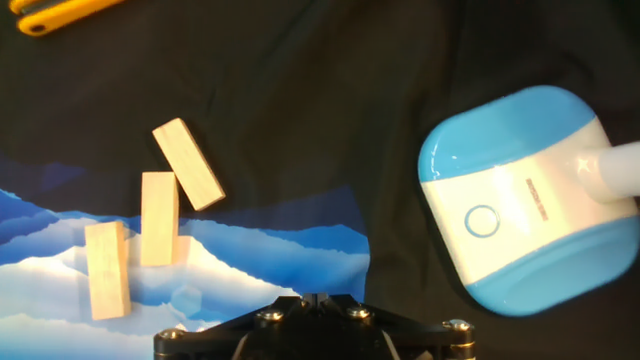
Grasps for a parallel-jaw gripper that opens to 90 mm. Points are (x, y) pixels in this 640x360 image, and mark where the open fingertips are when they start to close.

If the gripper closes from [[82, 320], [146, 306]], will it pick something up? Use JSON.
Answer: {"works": true}

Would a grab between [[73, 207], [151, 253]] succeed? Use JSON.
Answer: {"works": false, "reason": "blocked"}

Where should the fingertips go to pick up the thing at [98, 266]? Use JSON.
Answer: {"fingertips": [[106, 212], [108, 326]]}

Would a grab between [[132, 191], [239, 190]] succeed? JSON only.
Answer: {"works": true}

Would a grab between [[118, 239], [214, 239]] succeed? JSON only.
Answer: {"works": false, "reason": "blocked"}

